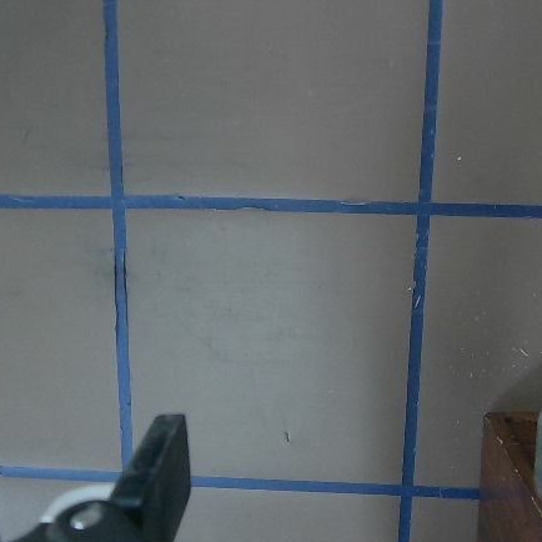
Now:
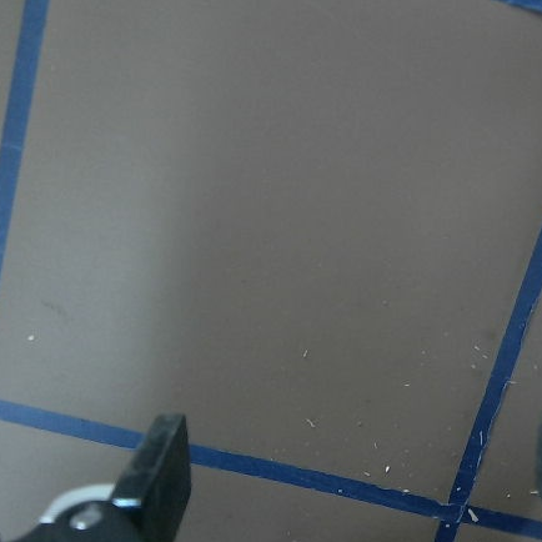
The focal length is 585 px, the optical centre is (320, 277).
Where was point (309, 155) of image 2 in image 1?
out of view
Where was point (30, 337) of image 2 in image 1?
[457, 159]
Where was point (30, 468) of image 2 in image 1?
[466, 244]
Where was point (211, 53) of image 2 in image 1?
out of view
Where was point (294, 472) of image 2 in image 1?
out of view
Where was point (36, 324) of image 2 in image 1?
[460, 149]
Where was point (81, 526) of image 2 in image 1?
on the gripper
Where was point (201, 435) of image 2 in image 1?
out of view
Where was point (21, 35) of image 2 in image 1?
out of view
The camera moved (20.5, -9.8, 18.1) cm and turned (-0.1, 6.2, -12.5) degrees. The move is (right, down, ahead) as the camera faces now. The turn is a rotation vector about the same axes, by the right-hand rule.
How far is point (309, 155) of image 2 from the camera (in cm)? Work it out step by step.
Same point in image 1: out of view, so can't triangulate
Estimated depth ~ 25.6 cm
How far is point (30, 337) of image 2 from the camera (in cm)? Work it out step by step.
Same point in image 1: (457, 159)
Lens distortion: small
Corrected for the turn = (457, 159) rotated by (0.1, -6.2, 12.5) degrees = (414, 185)
Shift in x = 414 - 30 = 384 px
Pixels from centre = 414 - 320 = 94 px
Depth = (focal length * move right - pixels from centre * move ahead) / shift = (585 * 20.5 - 94 * 18.1) / 384 = (11992.5 - 1701.4) / 384 = 10291.1 / 384 = 26.8 cm
